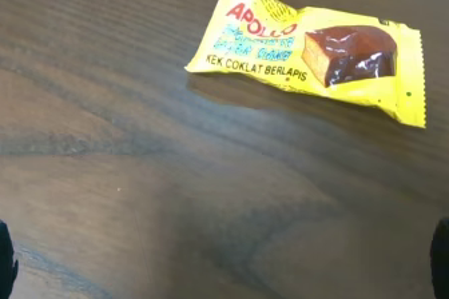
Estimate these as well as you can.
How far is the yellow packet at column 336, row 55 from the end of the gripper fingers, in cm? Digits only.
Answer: 12.5
